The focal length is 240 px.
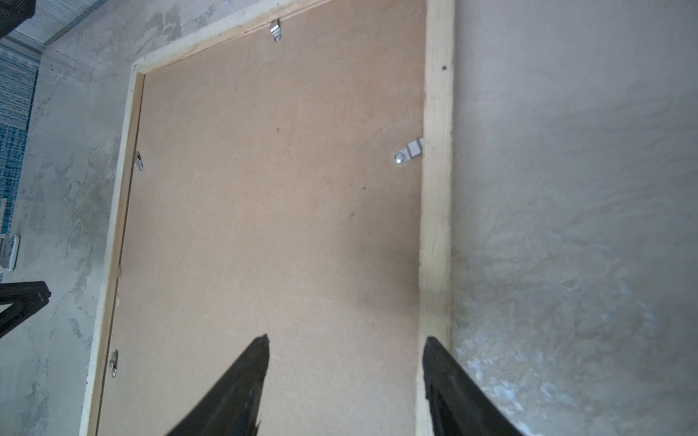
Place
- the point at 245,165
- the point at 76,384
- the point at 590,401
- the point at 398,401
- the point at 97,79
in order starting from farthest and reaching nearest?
1. the point at 97,79
2. the point at 76,384
3. the point at 245,165
4. the point at 398,401
5. the point at 590,401

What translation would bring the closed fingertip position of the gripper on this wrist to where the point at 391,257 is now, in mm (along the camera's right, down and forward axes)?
(29, -26, 57)

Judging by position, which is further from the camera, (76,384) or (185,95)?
(76,384)

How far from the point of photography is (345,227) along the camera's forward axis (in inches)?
6.54

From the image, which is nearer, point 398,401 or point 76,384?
point 398,401

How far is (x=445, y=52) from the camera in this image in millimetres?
149

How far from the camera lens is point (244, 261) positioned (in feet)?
0.66

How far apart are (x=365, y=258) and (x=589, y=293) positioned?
10.9 centimetres

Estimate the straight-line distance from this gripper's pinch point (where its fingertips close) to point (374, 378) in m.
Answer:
0.07

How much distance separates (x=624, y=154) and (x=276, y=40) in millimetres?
240

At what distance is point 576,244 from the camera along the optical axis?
115mm

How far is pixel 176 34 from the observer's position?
28.3 cm

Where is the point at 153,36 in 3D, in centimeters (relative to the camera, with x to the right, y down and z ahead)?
(-23.9, -20.8, 30.5)

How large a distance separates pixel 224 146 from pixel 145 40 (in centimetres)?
22.6

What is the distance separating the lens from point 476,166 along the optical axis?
0.446 feet

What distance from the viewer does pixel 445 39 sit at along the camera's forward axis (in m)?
0.15

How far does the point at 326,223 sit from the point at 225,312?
0.377ft

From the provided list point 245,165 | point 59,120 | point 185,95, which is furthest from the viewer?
point 59,120

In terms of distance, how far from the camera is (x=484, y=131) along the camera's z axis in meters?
0.14

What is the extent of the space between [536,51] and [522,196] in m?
0.07

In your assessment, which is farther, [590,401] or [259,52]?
[259,52]

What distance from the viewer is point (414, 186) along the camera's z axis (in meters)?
0.15

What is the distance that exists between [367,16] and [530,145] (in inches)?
5.37

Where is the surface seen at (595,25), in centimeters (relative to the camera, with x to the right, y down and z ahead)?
(12.2, -8.7, 12.0)

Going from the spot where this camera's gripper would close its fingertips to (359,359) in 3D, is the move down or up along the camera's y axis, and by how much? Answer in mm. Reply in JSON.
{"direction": "down", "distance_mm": 34}

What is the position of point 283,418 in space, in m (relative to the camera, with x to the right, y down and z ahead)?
(-0.043, 0.132, 0.171)

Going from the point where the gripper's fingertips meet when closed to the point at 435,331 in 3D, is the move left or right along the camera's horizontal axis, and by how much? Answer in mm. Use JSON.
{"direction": "right", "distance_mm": 50}
